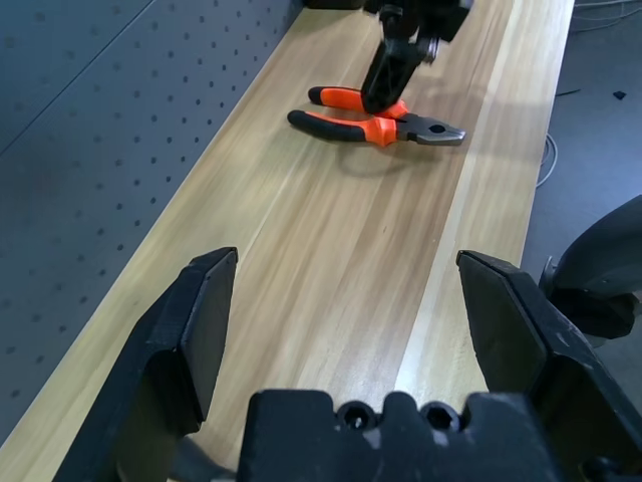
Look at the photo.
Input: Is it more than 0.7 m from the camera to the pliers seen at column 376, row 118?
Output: no
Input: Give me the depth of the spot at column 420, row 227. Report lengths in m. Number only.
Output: 0.285
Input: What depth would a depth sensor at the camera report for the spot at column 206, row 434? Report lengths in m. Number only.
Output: 0.243
